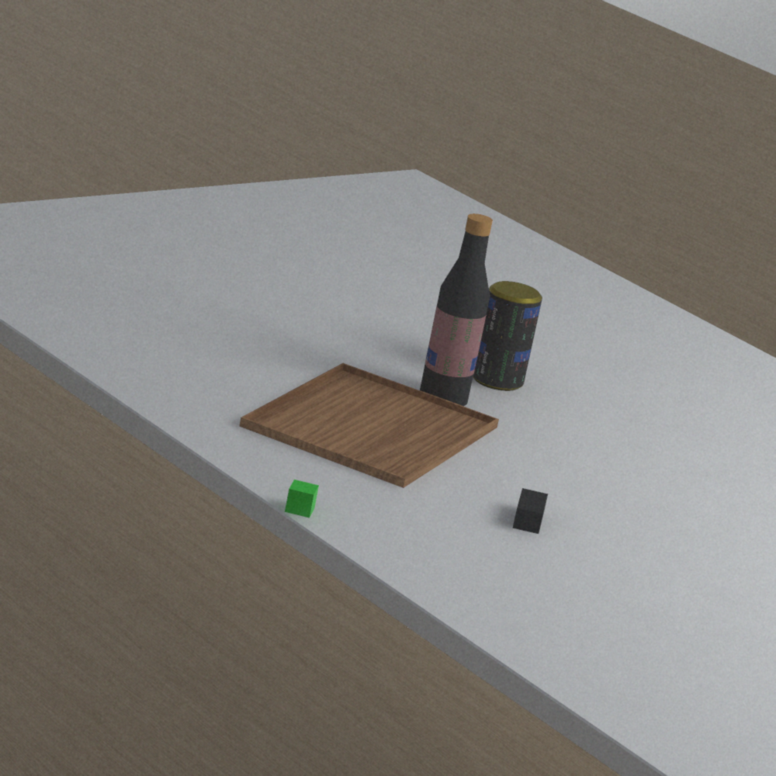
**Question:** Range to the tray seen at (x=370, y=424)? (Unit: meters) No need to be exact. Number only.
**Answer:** 3.2

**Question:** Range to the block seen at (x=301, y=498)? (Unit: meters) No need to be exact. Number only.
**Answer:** 3.0

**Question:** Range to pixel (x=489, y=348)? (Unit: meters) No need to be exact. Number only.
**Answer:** 3.4

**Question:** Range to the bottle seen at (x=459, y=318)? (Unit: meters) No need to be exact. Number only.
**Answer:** 3.3

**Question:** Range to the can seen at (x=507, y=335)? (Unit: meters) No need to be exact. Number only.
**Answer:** 3.4

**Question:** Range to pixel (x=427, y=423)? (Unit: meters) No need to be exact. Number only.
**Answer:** 3.3

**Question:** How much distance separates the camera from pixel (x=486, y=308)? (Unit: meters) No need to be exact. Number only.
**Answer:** 3.3

